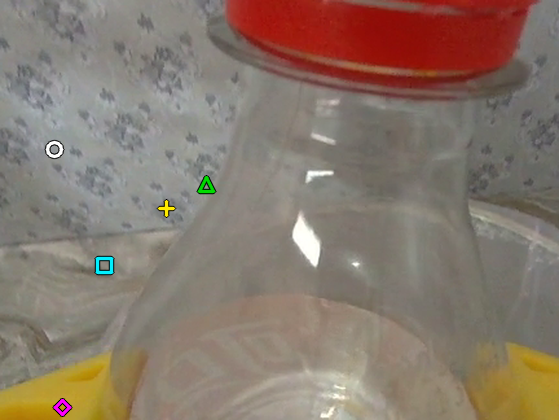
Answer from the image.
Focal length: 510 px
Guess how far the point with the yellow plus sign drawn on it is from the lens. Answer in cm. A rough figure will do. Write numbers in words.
fifty-eight centimetres

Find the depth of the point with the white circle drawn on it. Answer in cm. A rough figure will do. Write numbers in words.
fifty centimetres

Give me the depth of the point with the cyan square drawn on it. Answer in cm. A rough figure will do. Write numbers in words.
fifty-nine centimetres

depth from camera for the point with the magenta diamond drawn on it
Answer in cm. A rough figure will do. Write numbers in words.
seven centimetres

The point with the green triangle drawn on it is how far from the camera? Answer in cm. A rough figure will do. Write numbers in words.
fifty-four centimetres

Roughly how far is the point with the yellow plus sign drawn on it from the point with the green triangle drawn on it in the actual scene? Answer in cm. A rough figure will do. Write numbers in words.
six centimetres

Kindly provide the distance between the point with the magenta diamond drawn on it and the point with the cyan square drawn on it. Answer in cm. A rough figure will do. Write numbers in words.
fifty-five centimetres

